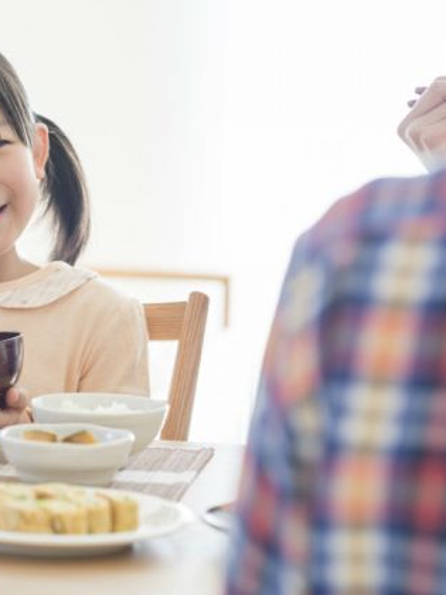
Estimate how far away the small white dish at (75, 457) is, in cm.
109.6
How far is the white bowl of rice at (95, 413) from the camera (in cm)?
124.6
